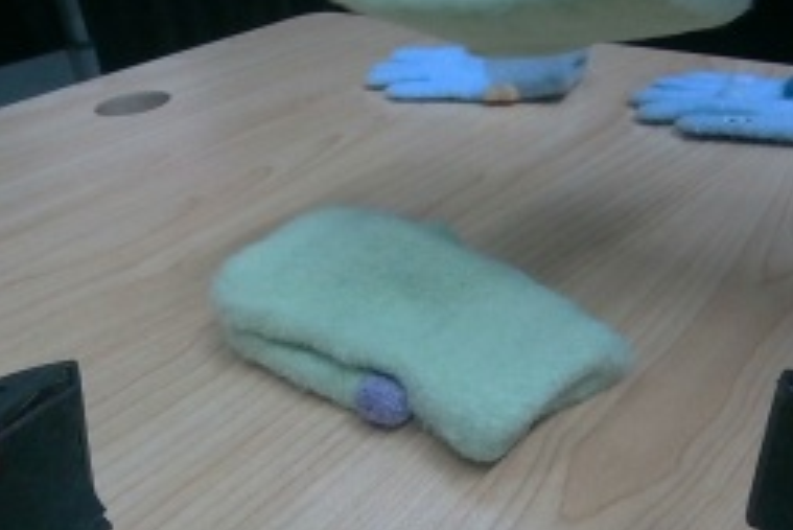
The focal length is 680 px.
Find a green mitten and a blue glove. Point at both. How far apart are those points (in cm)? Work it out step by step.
Green mitten: pixel (365, 305), depth ≈ 19.7 cm
Blue glove: pixel (437, 73), depth ≈ 41.1 cm
Offset in the image plane ≈ 16.6 cm
Depth offset = 41.1 - 19.7 = 21.4 cm
Distance = √(offset in the image plane² + depth offset²) = √(16.6² + 21.4²) = 27.1 cm
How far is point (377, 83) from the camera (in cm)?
41.8
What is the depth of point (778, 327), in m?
0.204
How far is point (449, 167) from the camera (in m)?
0.318
